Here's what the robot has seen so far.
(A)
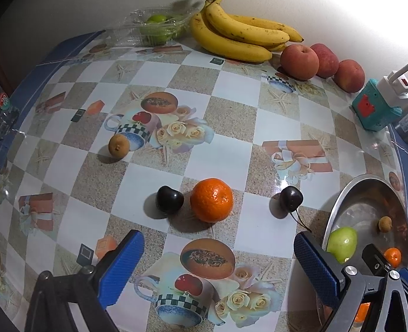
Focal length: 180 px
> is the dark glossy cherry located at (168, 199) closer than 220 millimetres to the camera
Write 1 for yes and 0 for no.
1
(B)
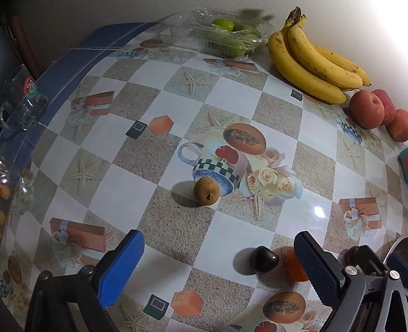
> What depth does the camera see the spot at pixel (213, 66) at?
263 millimetres
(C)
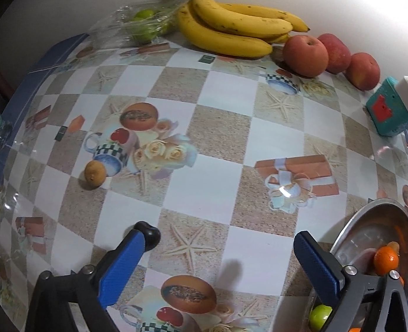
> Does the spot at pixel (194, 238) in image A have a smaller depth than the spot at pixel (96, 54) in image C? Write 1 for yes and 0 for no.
1
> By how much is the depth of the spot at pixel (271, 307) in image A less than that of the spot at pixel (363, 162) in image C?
41 millimetres
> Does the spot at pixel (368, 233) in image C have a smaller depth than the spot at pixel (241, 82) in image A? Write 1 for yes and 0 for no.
1
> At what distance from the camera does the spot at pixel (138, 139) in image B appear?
207 millimetres
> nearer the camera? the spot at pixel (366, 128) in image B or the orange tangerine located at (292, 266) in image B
the orange tangerine located at (292, 266) in image B
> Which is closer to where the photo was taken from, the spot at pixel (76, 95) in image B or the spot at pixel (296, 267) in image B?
the spot at pixel (296, 267) in image B
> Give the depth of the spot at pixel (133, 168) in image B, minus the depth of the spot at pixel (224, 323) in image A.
66 millimetres
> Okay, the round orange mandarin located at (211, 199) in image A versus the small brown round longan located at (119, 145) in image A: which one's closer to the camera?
the round orange mandarin
